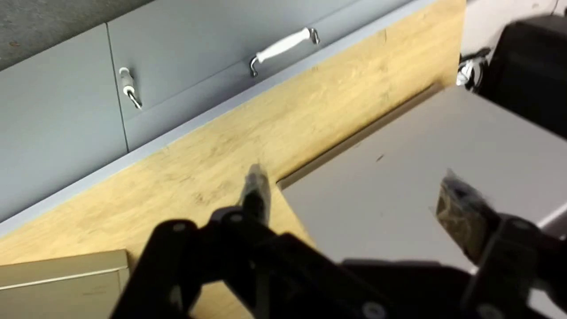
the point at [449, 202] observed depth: 15 centimetres
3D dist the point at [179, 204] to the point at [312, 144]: 24 centimetres
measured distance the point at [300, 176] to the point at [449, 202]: 41 centimetres
